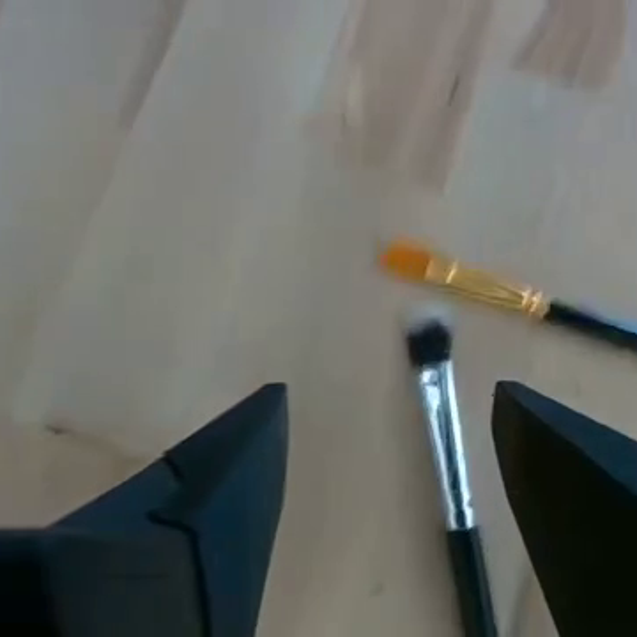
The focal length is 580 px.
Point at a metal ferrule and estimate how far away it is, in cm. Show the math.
Position in the image: (436, 374)
Edges: (433, 365), (458, 528)
Apparent span = sqrt((458 - 433)^2 + (528 - 365)^2) = 165 px
Physical span ≈ 4.1 cm
Distance = focal length * physical span / apparent span = 580 * 4.1 / 165 = 14.4 cm
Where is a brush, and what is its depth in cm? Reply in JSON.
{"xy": [420, 266], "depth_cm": 15.9}
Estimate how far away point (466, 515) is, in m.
0.14
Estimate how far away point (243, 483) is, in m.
0.07
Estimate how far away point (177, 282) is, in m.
0.15
